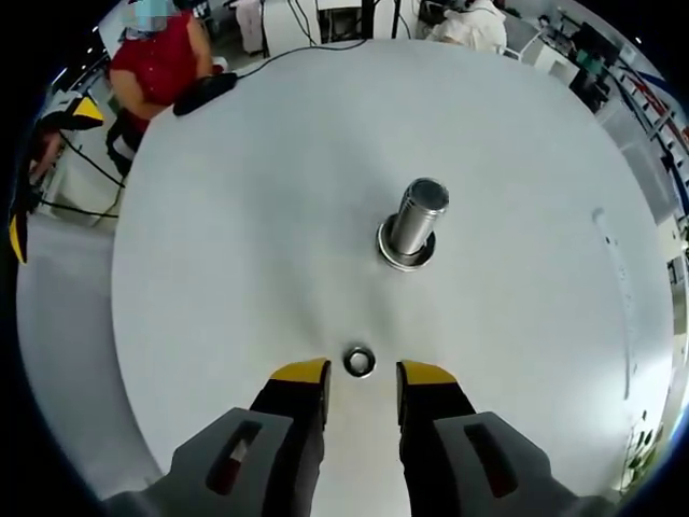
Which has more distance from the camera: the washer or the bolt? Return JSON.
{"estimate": "washer"}

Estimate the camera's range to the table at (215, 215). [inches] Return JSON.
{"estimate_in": 6.4}

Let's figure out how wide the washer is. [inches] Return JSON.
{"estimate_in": 0.8}

